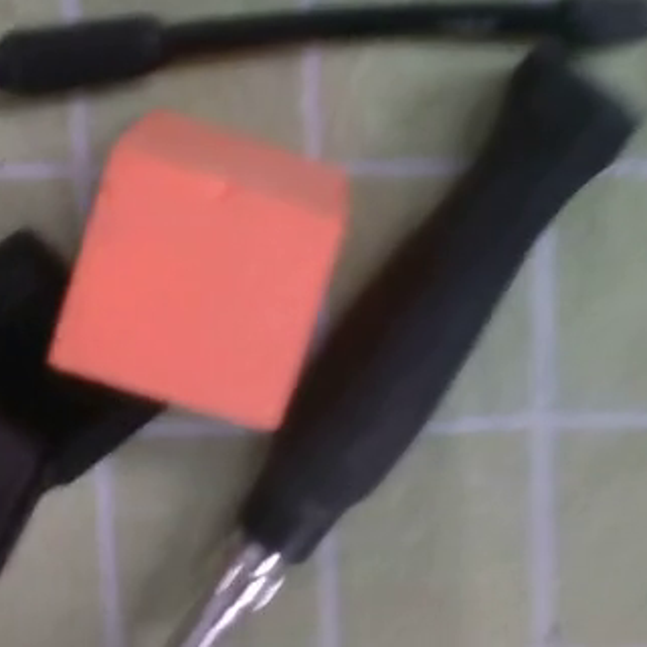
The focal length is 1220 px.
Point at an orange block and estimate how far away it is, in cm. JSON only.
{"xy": [217, 227], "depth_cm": 17.4}
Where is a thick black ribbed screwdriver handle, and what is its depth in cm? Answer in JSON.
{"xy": [383, 373], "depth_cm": 19.7}
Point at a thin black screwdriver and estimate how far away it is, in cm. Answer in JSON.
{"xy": [81, 55], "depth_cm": 19.5}
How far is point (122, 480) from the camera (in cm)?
21.8
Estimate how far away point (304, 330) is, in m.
0.178
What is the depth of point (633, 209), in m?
0.213
